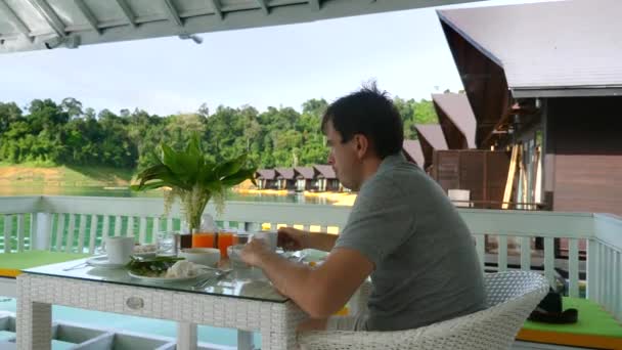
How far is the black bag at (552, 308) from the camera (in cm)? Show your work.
Edge pixels: (528, 317), (578, 317)
Actual size ≈ 21.9 cm
Size in the image = 578 - 528 = 50 px
Focal length ≈ 480 px
Distance from the camera = focal length · actual size / size in the image = 480 · 21.9 / 50 = 210.2 cm
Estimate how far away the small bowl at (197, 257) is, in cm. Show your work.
Edge pixels: (180, 251), (220, 259)
Actual size ≈ 13.6 cm
Size in the image = √((220 - 180)² + (259 - 251)²) = 41 px
Distance from the camera = focal length · actual size / size in the image = 480 · 13.6 / 41 = 159.2 cm
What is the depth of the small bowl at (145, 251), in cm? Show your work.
Edge pixels: (132, 252), (157, 250)
Actual size ≈ 9.4 cm
Size in the image = √((157 - 132)² + (252 - 250)²) = 25 px
Distance from the camera = focal length · actual size / size in the image = 480 · 9.4 / 25 = 180.5 cm
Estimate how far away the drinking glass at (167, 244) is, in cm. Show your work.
Edge pixels: (166, 231), (166, 255)
Actual size ≈ 9.6 cm
Size in the image = 255 - 231 = 24 px
Distance from the camera = focal length · actual size / size in the image = 480 · 9.6 / 24 = 192.0 cm
